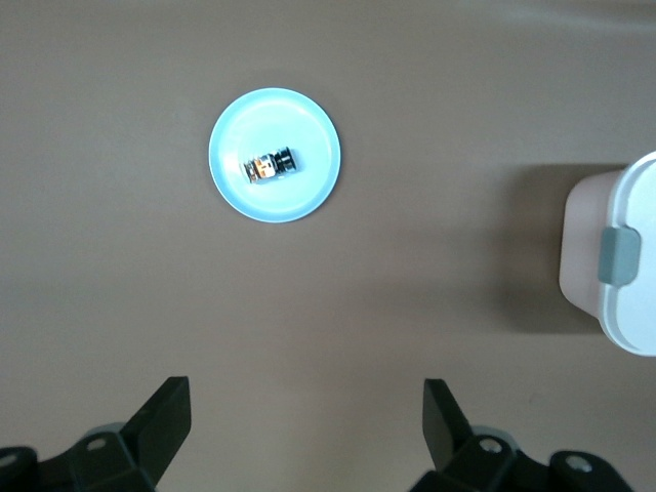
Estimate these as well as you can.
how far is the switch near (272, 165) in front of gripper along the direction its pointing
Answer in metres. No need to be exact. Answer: 0.39 m or so.
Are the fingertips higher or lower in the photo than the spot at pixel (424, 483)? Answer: In the photo, the fingertips appear higher than the spot at pixel (424, 483).
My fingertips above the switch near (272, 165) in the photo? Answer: No.
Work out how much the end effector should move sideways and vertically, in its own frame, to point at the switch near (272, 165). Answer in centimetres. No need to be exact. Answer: It's 7 cm left and 14 cm up.
